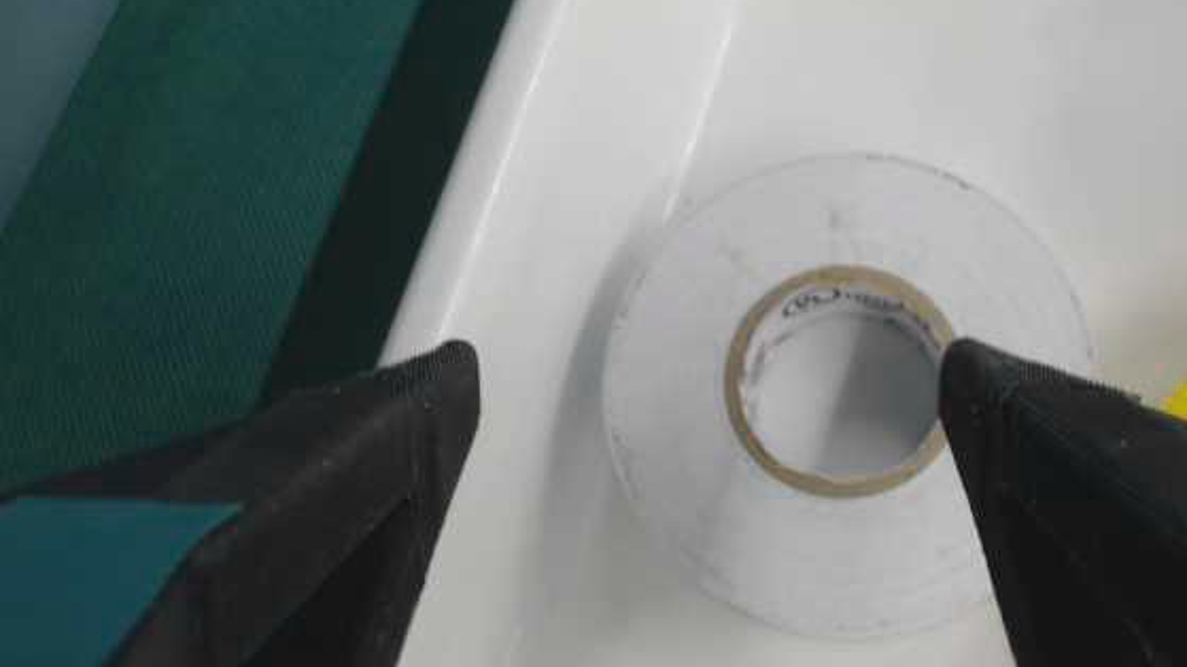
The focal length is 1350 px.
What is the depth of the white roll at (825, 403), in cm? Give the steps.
Actual size ≈ 7.5 cm
Edges: (736, 605), (930, 168)
Size in pixels = √((930 − 736)² + (605 − 168)²) = 478 px
Distance from the camera = focal length × actual size / size in pixels = 1350 × 7.5 / 478 = 21.2 cm
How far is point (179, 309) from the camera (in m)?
0.25
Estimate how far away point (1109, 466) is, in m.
0.11
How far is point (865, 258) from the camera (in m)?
0.21
